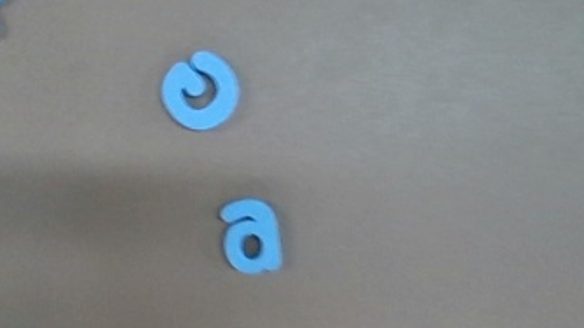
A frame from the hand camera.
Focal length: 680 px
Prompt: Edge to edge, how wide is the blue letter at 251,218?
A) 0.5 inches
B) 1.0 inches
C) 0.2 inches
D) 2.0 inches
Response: B) 1.0 inches

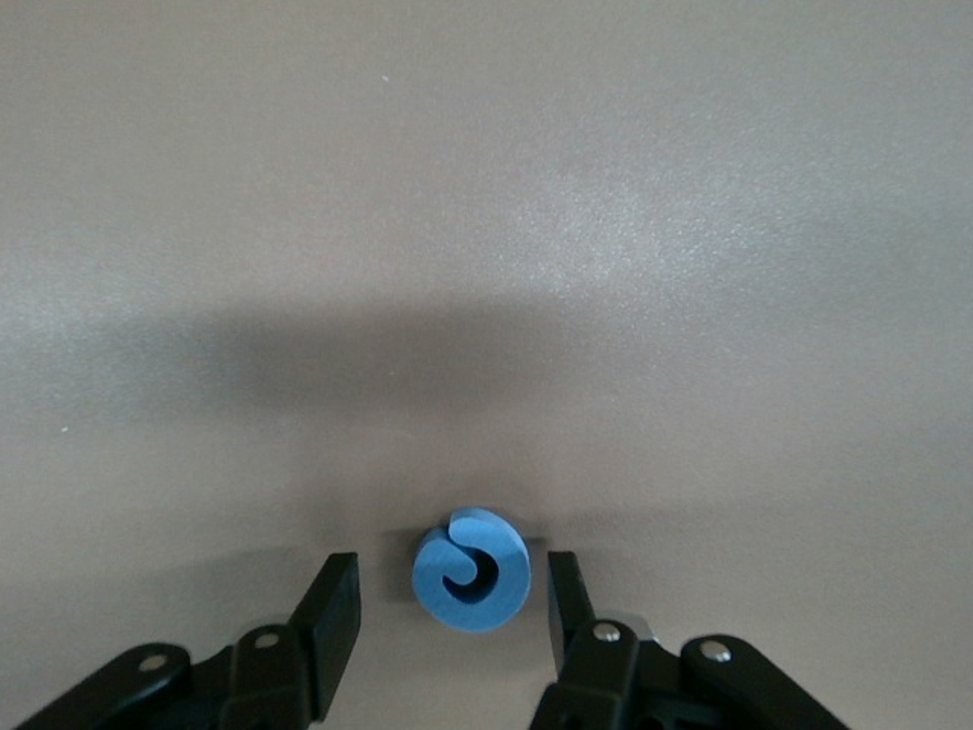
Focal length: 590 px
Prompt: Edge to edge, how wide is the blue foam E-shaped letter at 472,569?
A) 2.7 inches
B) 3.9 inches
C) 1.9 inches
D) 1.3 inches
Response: D) 1.3 inches

